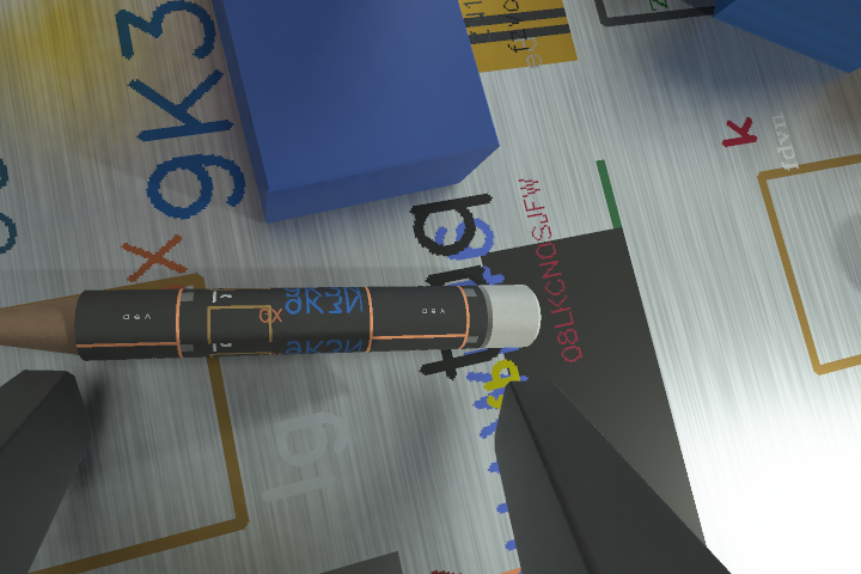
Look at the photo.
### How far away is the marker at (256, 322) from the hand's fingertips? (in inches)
0.6 in away.

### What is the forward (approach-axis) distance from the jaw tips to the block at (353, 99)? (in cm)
Something like 2.9 cm.

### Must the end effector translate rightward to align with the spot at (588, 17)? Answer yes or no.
yes

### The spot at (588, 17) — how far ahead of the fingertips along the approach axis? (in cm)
7.6 cm.

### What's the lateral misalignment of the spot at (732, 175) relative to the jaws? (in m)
Should be 0.099 m to the right.

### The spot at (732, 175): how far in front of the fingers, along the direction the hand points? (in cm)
Looks like 5.8 cm.

